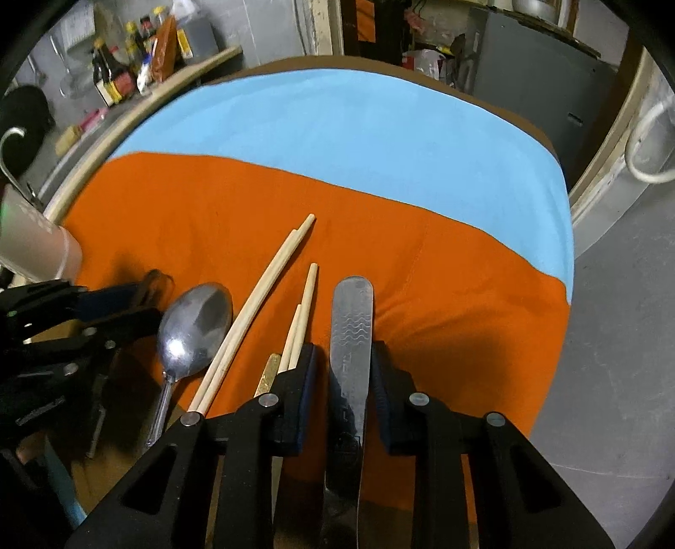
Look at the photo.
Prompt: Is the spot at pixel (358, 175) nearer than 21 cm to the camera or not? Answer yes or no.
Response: yes

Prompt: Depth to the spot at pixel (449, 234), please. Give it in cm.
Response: approximately 13.6 cm

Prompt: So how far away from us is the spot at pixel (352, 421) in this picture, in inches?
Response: approximately 3.9 in

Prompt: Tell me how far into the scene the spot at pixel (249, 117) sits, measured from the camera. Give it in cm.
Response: approximately 18.7 cm

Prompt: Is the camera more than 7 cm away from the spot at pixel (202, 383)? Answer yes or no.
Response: yes

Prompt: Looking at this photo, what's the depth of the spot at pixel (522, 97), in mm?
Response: approximately 520 mm

